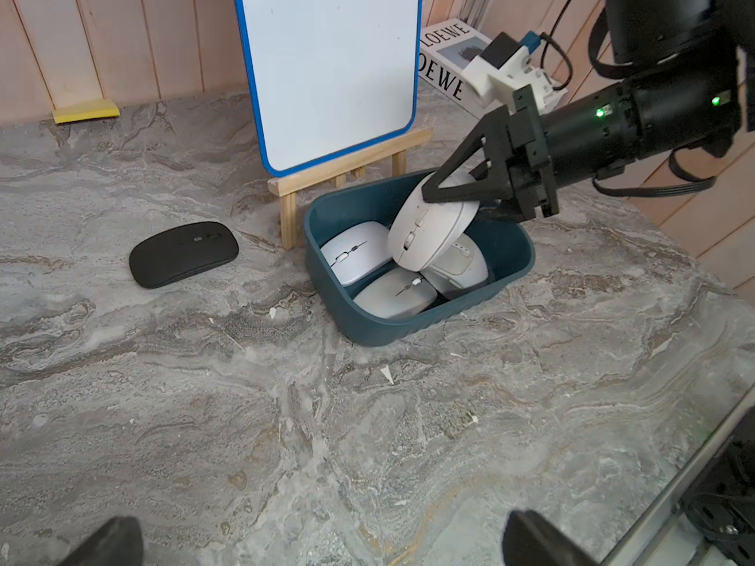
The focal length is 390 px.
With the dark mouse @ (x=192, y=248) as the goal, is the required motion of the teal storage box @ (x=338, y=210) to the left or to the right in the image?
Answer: Left
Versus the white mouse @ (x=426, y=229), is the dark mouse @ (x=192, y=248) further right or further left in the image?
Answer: Left
